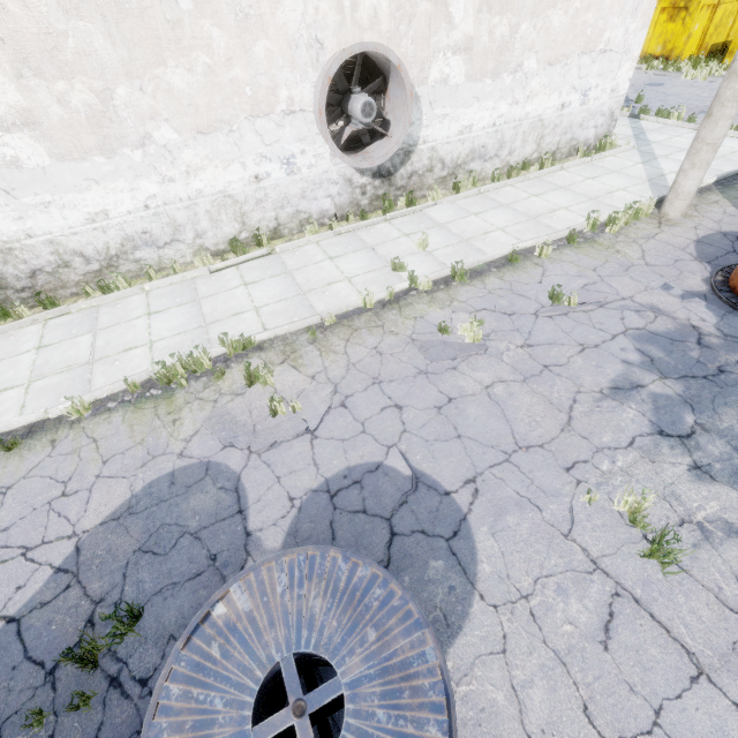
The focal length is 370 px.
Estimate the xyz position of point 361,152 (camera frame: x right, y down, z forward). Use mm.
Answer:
(-184, -5301, 9047)

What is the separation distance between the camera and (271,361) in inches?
245

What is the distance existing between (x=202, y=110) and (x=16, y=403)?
6.26 metres

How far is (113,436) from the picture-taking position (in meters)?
5.38

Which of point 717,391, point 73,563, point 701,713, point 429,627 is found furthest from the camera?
point 717,391

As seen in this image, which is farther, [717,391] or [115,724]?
[717,391]

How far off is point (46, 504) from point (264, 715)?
3.96 m

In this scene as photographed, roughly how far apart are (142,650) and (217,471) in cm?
189

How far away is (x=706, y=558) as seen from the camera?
3.64 metres

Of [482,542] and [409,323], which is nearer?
[482,542]

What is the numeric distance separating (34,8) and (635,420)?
1060cm

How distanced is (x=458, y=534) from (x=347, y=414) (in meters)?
2.15

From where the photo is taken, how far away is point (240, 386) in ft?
19.3

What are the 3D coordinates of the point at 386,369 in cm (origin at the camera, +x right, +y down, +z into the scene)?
(28, 1, 588)

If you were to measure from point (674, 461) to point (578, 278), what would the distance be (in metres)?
3.92

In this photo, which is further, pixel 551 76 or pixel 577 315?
pixel 551 76

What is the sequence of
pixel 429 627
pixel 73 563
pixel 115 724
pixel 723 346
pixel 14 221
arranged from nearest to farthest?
1. pixel 429 627
2. pixel 115 724
3. pixel 73 563
4. pixel 723 346
5. pixel 14 221

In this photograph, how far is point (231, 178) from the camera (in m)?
8.14

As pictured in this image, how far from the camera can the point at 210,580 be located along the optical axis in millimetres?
3906

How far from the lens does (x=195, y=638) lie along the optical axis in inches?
110

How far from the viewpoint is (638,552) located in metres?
3.73

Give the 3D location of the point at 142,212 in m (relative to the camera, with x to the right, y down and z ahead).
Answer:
(-4.81, -3.31, 7.83)

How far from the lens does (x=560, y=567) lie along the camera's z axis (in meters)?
3.72
